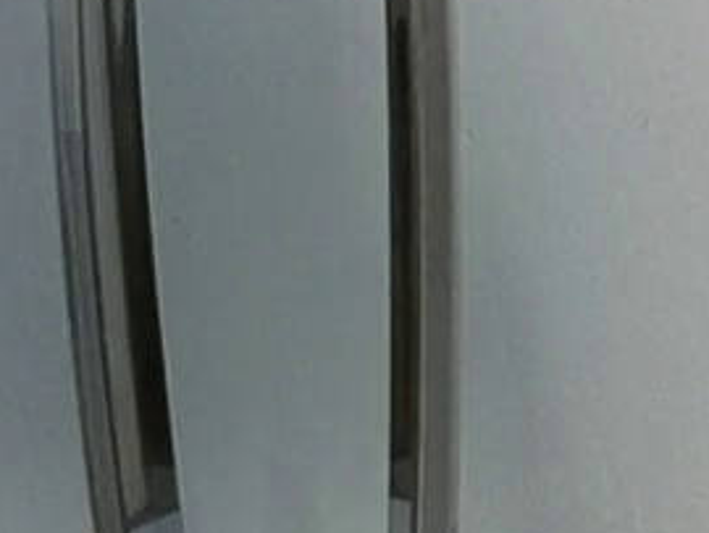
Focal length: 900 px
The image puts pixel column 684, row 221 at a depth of 151mm.
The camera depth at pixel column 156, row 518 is 141mm.
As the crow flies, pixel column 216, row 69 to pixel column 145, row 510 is 73mm.
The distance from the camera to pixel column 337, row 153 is 145mm.
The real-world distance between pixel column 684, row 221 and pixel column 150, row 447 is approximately 98mm.
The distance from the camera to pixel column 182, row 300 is 142mm.
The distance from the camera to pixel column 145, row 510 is 141mm.
